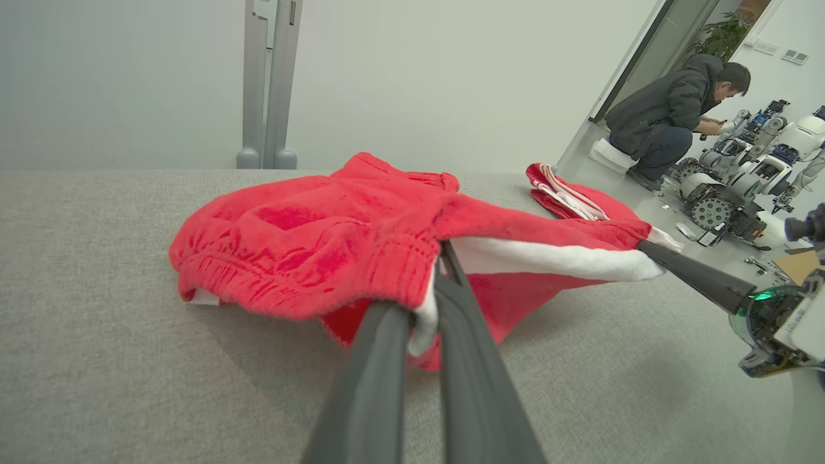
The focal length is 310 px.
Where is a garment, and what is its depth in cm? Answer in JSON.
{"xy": [668, 105], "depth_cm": 199.5}
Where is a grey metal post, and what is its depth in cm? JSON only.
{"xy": [279, 156], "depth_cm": 62.2}
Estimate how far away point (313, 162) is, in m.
0.669
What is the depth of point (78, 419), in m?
0.127
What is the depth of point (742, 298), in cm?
21.5
